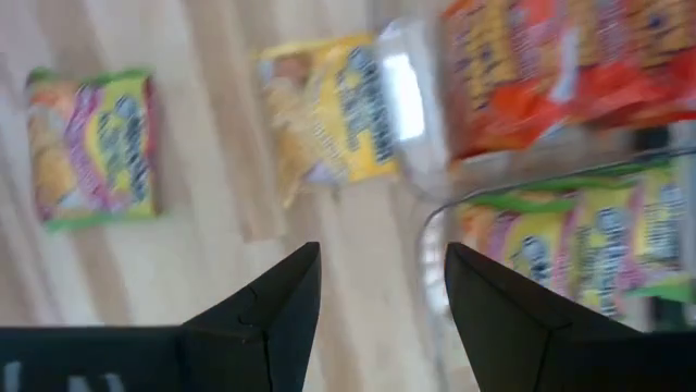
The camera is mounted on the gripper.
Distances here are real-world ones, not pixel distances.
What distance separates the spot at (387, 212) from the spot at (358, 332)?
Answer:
Straight line: 135 millimeters.
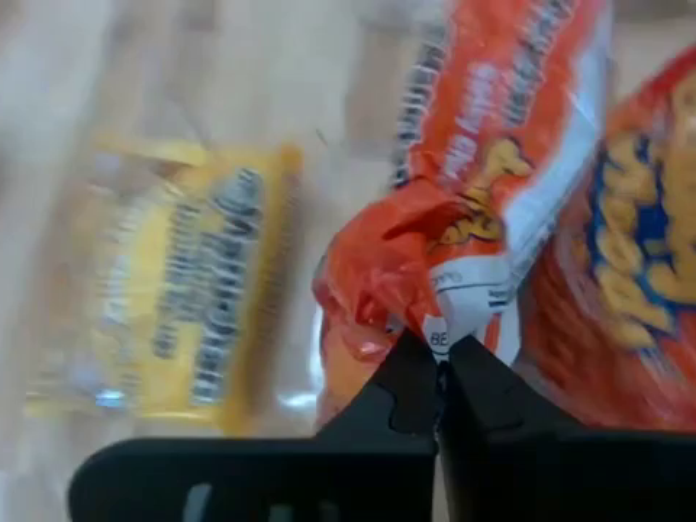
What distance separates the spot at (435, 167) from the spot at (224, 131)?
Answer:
Straight line: 199 millimeters.
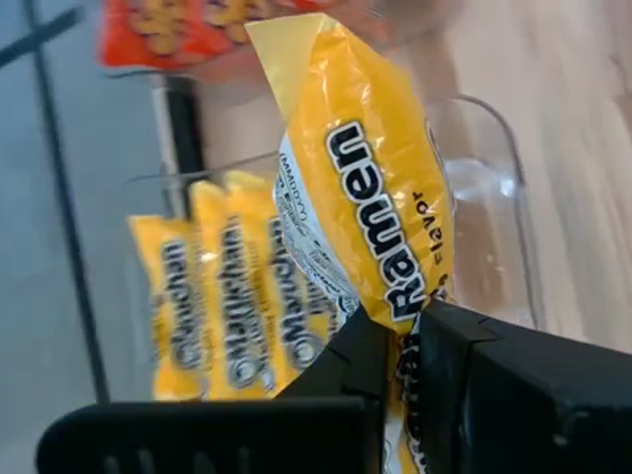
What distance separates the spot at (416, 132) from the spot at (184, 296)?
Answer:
Straight line: 236 millimeters.
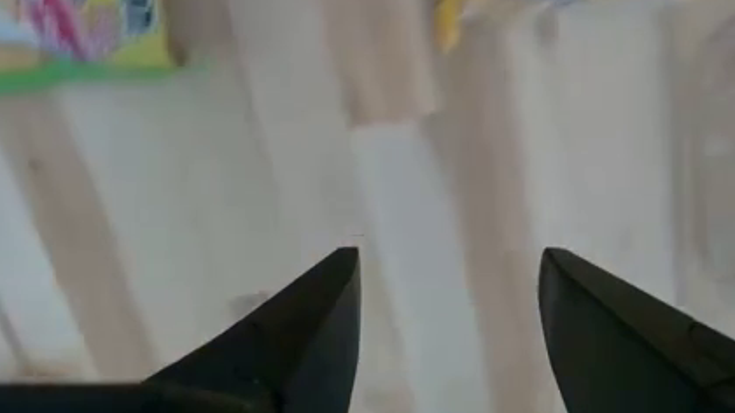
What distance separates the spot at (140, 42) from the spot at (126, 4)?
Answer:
Straight line: 16 millimeters.
